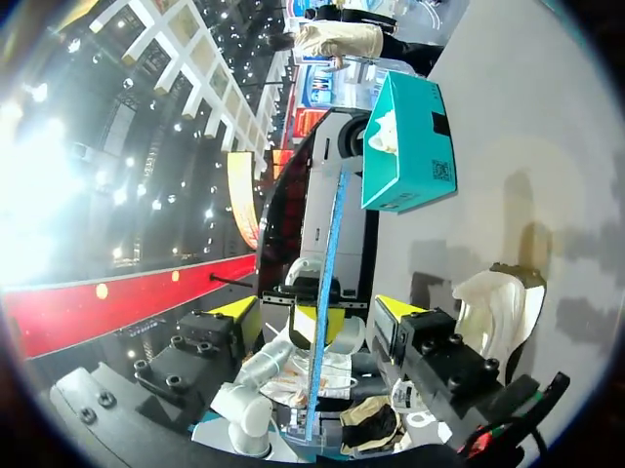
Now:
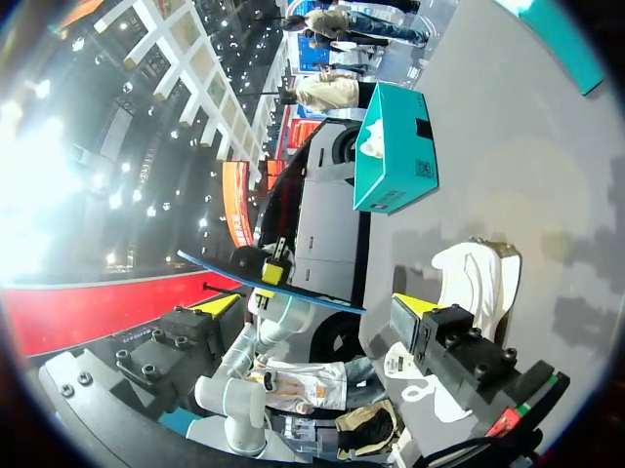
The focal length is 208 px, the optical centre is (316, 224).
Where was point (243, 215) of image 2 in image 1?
[249, 206]
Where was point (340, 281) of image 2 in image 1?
[347, 273]
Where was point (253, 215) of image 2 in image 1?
[259, 205]
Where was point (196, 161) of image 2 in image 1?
[201, 152]
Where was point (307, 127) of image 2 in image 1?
[312, 116]
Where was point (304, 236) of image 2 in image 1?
[310, 228]
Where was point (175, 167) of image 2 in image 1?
[179, 159]
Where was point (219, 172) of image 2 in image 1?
[224, 163]
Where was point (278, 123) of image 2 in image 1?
[283, 112]
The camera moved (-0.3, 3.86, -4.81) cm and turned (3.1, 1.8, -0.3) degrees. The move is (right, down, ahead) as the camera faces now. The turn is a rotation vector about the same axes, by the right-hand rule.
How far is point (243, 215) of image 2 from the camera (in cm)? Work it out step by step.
Same point in image 1: (249, 206)
Lens distortion: small
Without the rotation = (249, 206) rotated by (-3.1, -1.8, 0.3) degrees = (242, 217)
Disparity in y = 217 - 215 = 2 px, too small to triangulate
Estimated depth ≈ 629.6 cm
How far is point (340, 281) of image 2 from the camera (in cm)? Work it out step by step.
Same point in image 1: (347, 273)
Lens distortion: small
Without the rotation = (347, 273) rotated by (-3.1, -1.8, 0.3) degrees = (340, 285)
Disparity in y = 285 - 281 = 4 px, too small to triangulate
Estimated depth ≈ 265.1 cm
